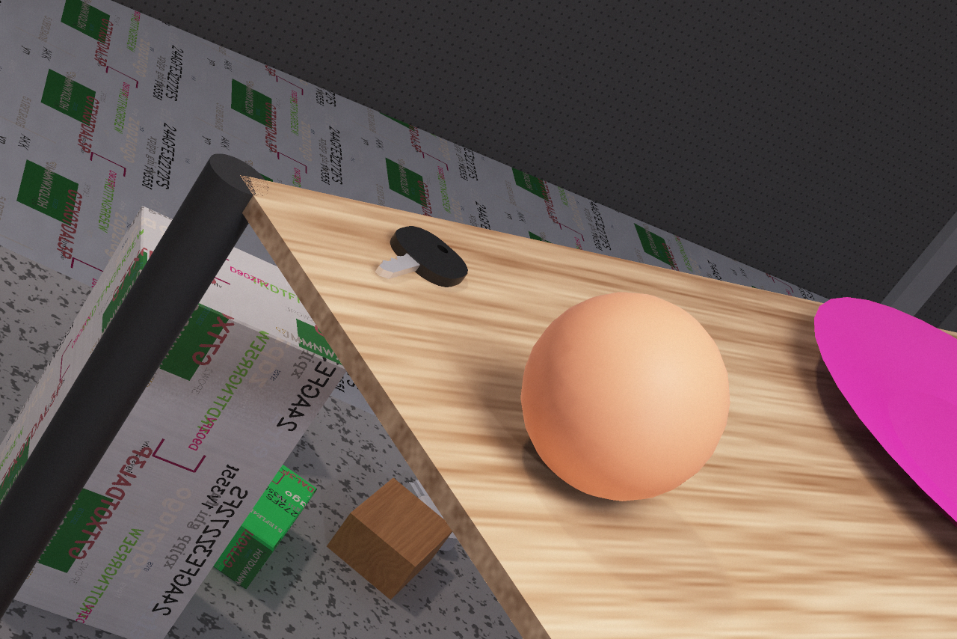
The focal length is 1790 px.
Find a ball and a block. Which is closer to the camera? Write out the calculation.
Ball: at (625, 396), depth ≈ 46.0 cm
Block: at (390, 538), depth ≈ 95.8 cm
Compare the depths: 46.0 < 95.8
Closer to the camera: ball
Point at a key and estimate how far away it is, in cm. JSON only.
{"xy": [423, 258], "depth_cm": 55.0}
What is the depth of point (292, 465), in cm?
101.0
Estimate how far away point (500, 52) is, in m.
4.058
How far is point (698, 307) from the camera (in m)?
0.664
